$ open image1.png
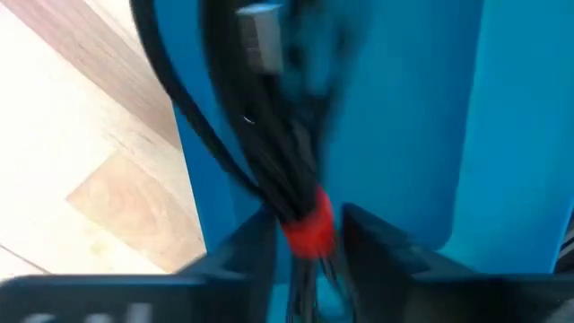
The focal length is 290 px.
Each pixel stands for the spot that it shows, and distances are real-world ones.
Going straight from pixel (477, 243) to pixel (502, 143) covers 0.082 m.
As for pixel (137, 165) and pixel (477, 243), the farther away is pixel (477, 243).
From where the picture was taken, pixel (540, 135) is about 0.164 m away.
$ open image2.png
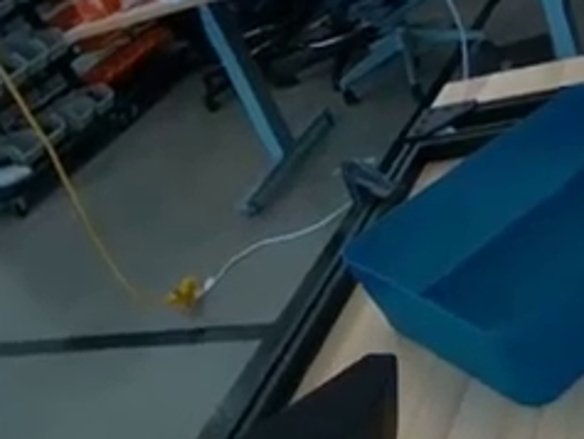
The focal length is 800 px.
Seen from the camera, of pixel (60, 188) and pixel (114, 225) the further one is pixel (60, 188).
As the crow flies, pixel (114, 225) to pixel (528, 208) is 3.341 m.
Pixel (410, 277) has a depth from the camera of 0.592 m.
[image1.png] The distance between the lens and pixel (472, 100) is 0.198 m.
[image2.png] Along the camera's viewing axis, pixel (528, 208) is 0.627 m out.
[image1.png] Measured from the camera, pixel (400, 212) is 0.223 m away.
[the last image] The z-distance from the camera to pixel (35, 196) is 4.665 m.
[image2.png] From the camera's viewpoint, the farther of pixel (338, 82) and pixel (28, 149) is pixel (28, 149).
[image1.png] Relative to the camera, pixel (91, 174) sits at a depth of 0.171 m.
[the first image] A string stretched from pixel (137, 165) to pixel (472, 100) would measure 0.224 m.
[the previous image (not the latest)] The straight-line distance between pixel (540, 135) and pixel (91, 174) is 0.262 m.
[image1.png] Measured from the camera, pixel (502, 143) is 0.187 m away.
